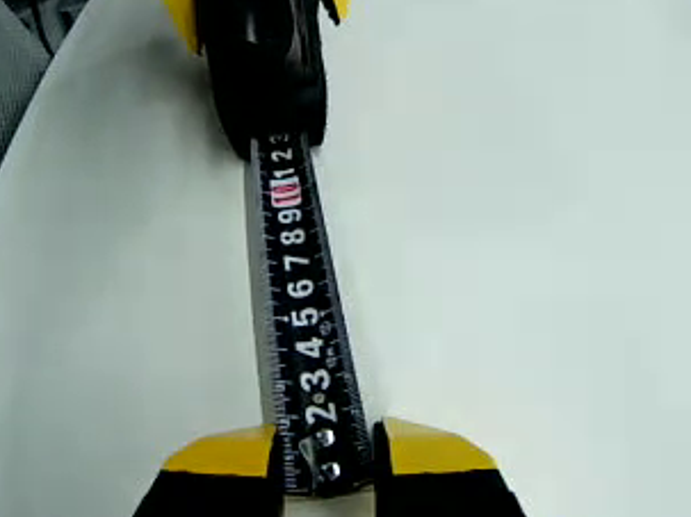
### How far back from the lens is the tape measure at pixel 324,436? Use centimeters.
11.3 cm

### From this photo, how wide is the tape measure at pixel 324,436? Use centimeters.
2.5 cm

